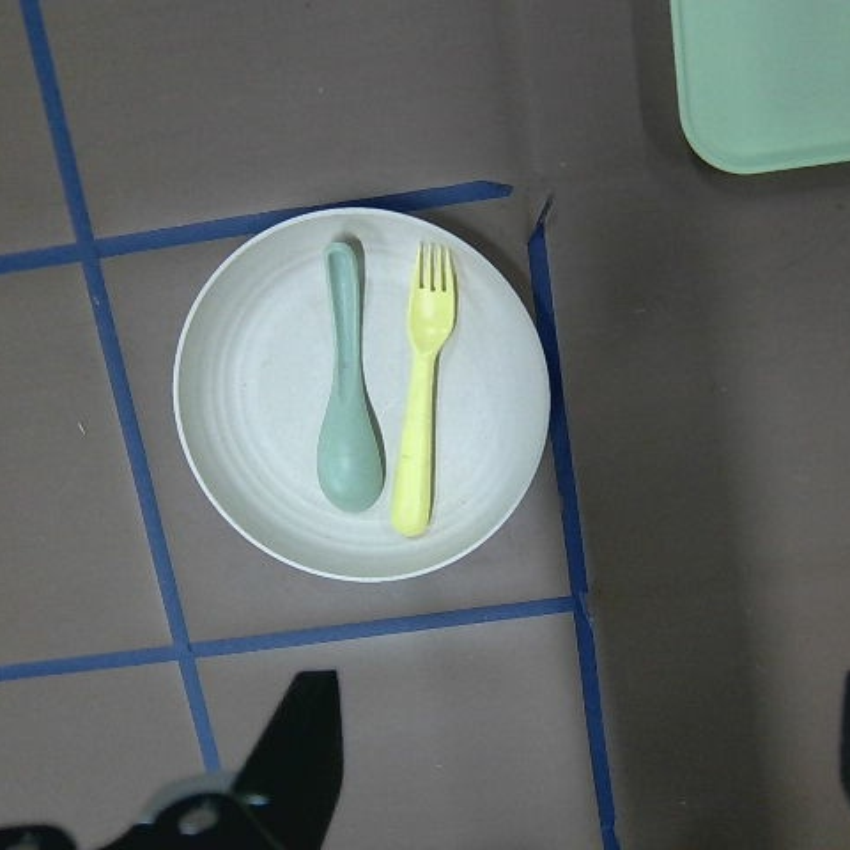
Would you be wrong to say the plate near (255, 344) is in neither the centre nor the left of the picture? yes
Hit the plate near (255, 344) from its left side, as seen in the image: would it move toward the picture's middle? yes
